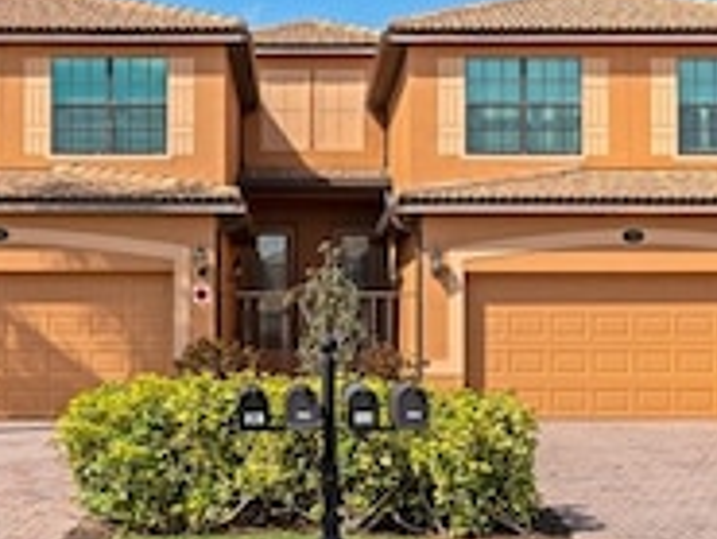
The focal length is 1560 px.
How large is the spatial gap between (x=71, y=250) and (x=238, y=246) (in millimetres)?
4757

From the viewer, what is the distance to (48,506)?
526 inches

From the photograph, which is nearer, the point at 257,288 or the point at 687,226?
the point at 687,226

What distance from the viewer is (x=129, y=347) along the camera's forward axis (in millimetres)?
23300

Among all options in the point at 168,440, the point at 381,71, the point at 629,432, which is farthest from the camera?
the point at 381,71

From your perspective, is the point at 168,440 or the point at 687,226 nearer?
the point at 168,440

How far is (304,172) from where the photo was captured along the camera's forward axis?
29008 millimetres

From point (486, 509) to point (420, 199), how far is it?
12095mm

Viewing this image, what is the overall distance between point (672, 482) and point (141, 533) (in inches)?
242

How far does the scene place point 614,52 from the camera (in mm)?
24949

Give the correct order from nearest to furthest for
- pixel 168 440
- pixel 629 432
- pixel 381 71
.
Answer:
pixel 168 440 < pixel 629 432 < pixel 381 71

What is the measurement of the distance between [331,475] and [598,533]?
4.01 metres

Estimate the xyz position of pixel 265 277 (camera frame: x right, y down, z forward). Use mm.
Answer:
(-1732, 136, 28746)

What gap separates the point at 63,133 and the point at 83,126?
0.33 metres

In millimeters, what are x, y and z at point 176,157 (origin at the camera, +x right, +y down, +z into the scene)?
(-2869, -1766, 24326)

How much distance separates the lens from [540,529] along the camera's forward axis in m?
12.0

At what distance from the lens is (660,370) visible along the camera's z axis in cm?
2371

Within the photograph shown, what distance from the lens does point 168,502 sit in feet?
37.9

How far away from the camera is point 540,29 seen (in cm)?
2471

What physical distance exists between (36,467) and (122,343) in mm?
6978

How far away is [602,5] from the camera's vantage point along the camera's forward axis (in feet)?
84.3

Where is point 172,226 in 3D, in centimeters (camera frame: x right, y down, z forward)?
(-280, -64, 2325)
